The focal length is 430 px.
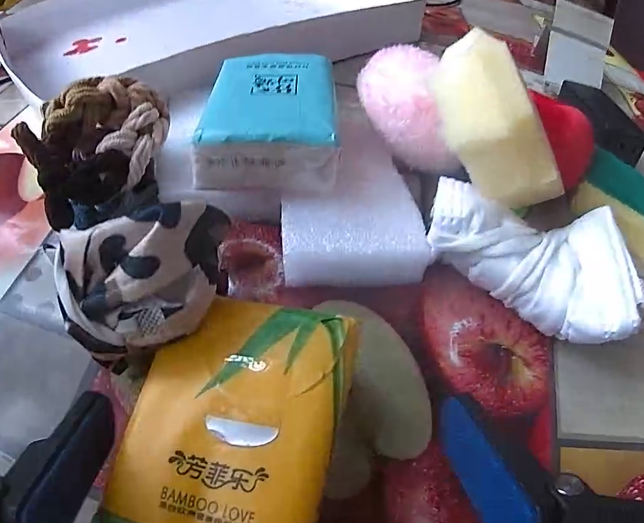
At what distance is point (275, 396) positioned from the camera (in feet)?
0.316

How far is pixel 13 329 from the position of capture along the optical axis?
0.133 m

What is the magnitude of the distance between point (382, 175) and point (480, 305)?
0.064 meters

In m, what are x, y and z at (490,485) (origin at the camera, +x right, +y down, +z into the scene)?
(0.038, 0.047, 0.078)

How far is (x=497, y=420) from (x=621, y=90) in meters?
0.392

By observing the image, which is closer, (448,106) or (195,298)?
(195,298)

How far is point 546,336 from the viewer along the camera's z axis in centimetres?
14.8

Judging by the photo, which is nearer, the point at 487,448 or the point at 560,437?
the point at 487,448

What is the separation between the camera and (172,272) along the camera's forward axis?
9.8 centimetres

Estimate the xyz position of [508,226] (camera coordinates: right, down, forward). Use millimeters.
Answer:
(63, -12, 135)

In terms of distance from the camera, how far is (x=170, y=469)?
0.086 meters

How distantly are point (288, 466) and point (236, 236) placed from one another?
0.339 feet

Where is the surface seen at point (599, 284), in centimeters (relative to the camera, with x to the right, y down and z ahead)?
(9.3, 0.7, 12.1)

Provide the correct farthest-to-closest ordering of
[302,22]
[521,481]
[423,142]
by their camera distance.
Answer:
1. [302,22]
2. [423,142]
3. [521,481]

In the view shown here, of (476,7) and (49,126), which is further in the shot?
(476,7)

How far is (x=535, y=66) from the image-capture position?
1.116 ft

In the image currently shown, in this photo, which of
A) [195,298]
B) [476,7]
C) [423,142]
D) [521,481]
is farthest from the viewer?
[476,7]

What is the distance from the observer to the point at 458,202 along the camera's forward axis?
13.7cm

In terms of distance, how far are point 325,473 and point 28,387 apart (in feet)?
0.355

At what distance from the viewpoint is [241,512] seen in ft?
0.262

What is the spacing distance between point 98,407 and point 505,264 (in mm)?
129

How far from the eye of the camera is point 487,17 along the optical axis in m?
0.417

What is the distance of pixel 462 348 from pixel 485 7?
0.485 m
